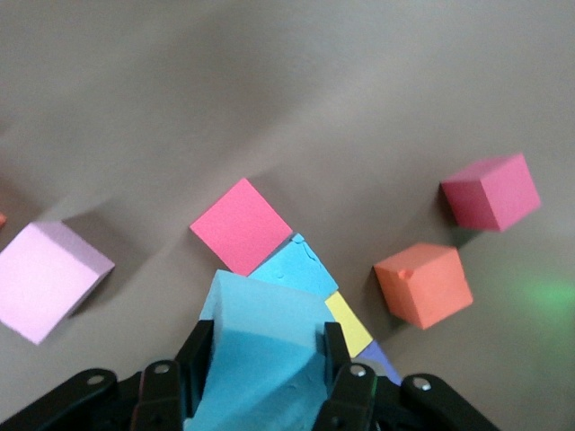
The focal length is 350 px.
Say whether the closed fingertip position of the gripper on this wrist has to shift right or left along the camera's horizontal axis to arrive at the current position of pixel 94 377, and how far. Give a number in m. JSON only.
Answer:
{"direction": "left", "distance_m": 0.050}

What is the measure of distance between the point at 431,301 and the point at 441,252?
48 mm

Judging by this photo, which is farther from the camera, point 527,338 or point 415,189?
point 527,338

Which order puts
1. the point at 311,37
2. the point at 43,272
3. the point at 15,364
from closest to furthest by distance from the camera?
the point at 43,272 < the point at 15,364 < the point at 311,37

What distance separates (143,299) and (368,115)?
0.291 metres

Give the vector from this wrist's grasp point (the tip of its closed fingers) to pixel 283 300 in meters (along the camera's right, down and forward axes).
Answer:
(0.007, -0.022, 0.007)

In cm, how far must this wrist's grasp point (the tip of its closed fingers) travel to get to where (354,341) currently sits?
16.4

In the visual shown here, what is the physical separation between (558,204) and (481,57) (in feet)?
0.704

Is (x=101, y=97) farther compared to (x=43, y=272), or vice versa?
(x=101, y=97)

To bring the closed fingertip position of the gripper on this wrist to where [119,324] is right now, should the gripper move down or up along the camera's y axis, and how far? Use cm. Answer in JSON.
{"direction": "down", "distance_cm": 3.3}

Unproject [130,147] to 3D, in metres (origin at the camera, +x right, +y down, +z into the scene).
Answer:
(-0.143, -0.064, 0.311)

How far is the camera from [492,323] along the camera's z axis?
42.6 cm

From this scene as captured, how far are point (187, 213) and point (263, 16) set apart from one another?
0.205m

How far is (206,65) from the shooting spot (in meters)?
0.325

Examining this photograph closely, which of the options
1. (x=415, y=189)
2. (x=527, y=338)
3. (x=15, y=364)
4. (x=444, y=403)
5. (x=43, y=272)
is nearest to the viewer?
(x=444, y=403)

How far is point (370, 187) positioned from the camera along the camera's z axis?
0.375 metres

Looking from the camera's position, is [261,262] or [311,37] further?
[311,37]

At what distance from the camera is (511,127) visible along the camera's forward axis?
0.422 metres

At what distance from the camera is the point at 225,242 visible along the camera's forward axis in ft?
0.912

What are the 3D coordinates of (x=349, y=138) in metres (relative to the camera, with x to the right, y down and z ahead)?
(0.062, -0.085, 0.366)

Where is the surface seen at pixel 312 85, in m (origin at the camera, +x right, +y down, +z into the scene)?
(0.022, -0.136, 0.354)

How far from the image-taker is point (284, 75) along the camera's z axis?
346 mm

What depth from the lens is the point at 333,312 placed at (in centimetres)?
30.1

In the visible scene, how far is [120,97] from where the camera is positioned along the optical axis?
30.7 cm

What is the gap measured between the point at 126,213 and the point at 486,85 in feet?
1.385

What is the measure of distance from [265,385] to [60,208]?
0.854ft

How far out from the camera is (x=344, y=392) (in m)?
0.102
